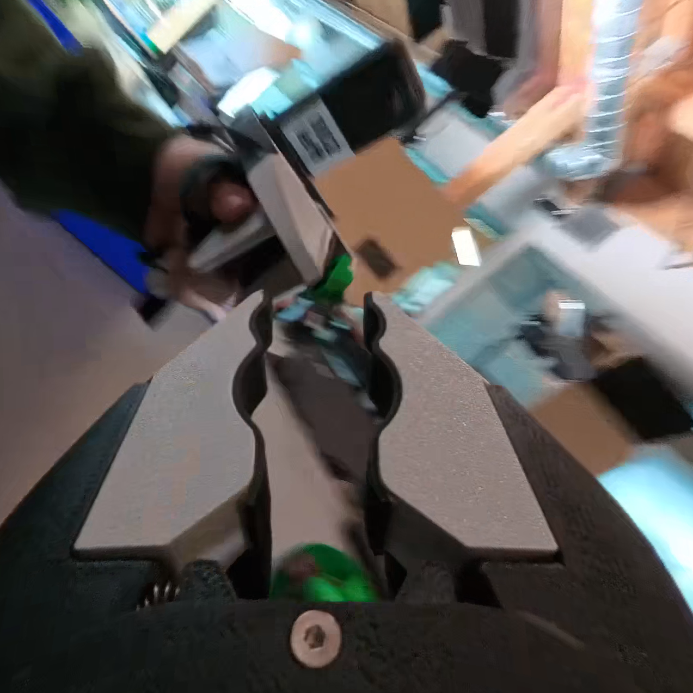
[request] The point at (318, 571) is how far from the camera?
[1] 9.7 inches
[2] 6.5 inches
[3] 4.4 inches
[reply] 1
[request] Let me know the depth of the point at (515, 178).
[1] 174.6 inches
[2] 265.1 inches
[reply] 1
[request] In this picture, how far from the camera is the point at (249, 219)?
[1] 1.0 inches
[2] 1.9 inches
[3] 3.7 inches
[4] 7.0 inches
[reply] 4
[request] Work out how far the point at (44, 220) is from the camera's viewpoint.
[1] 7.0 inches
[2] 14.2 inches
[3] 3.5 inches
[reply] 2
[request] Distance from the point at (249, 219) to the point at (74, 557)?
[1] 12.2 inches
[2] 5.6 inches
[reply] 2
[request] Where along the depth axis is the point at (74, 557), counting from the camera?
[1] 3.9 inches
[2] 1.5 inches
[3] 6.3 inches
[4] 2.4 inches
[reply] 4
